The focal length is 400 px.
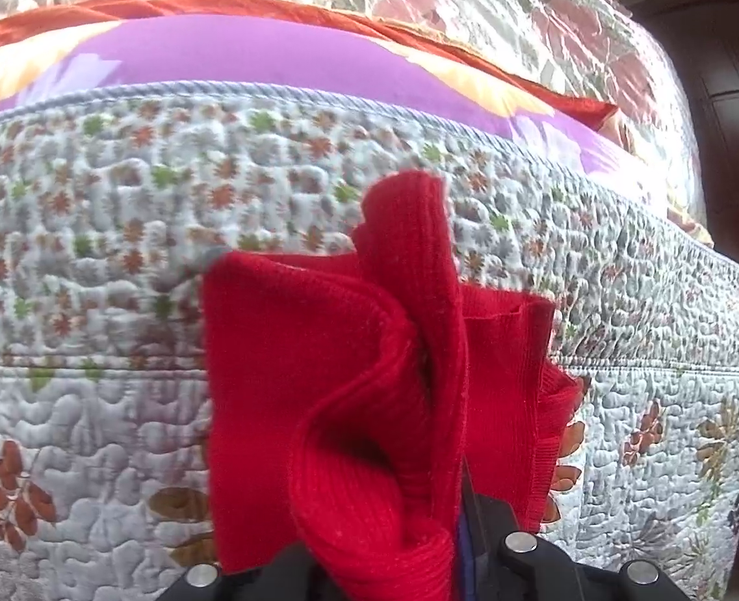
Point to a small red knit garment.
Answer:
[355, 377]

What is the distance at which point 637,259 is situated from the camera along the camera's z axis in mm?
302

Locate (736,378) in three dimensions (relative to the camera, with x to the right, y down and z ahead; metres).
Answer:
(0.510, 0.086, 0.375)

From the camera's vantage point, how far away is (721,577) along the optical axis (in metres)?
0.36

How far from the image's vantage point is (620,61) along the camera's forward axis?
0.66 meters

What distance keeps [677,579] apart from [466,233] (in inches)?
23.84

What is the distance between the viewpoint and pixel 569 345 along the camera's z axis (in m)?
0.30

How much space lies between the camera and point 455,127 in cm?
23.4

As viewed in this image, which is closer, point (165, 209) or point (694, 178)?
point (165, 209)

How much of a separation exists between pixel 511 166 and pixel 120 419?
0.29 m

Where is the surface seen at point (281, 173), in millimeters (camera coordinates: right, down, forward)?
(-48, -69, 205)

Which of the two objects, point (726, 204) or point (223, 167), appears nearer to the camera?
point (223, 167)

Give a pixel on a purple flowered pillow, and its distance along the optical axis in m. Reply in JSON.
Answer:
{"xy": [225, 52], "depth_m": 0.198}

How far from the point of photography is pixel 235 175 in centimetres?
19.7

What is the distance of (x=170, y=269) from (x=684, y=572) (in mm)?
724

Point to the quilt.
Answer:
[63, 312]

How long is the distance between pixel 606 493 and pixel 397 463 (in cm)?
39.6

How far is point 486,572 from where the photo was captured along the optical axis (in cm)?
6.3

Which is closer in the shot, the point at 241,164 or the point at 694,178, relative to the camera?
the point at 241,164

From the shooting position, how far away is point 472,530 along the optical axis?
7.4cm
